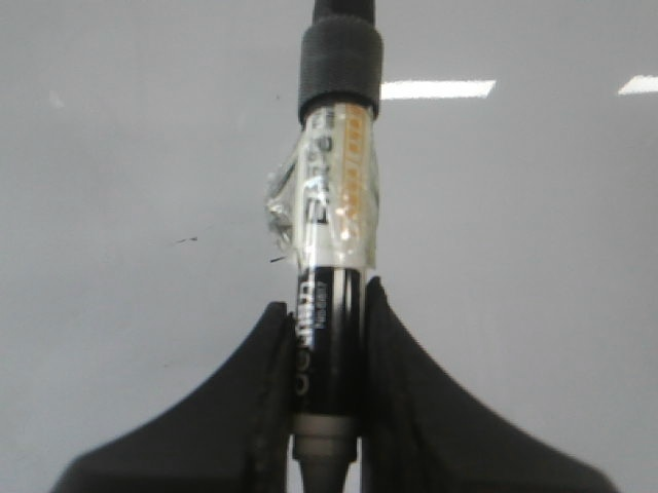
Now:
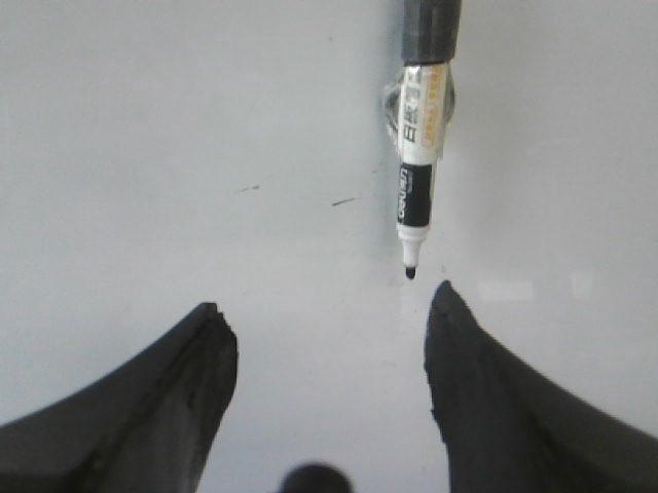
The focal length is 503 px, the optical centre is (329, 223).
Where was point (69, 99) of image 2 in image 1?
[13, 145]
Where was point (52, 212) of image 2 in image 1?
out of view
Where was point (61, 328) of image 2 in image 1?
out of view
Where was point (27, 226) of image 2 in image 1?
out of view
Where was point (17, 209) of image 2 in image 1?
out of view
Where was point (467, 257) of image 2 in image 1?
hidden
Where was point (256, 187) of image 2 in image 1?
[192, 244]
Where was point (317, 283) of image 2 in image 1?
hidden
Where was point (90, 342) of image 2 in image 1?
out of view
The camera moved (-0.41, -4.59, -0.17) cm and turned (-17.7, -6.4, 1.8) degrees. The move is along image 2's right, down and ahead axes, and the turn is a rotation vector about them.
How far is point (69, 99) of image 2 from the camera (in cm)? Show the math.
Same point in image 1: (13, 145)
Lens distortion: small
With the camera's turn undone = (13, 145) rotated by (17.7, 6.4, -1.8) degrees = (56, -7)
Shift in y = -7 - 99 = -106 px
Pixels from centre = -7 - 223 = -230 px
Depth = (focal length · move down - pixels from centre · move ahead) / shift = (503 · (-4.59) - (-230) · (-0.17)) / (-106) = (-2308.77 - 39.1) / (-106) = -2347.87 / (-106) = 22.1 cm
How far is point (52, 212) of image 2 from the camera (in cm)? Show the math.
Same point in image 1: out of view, so can't triangulate
Depth by eye ≈ 24.8 cm
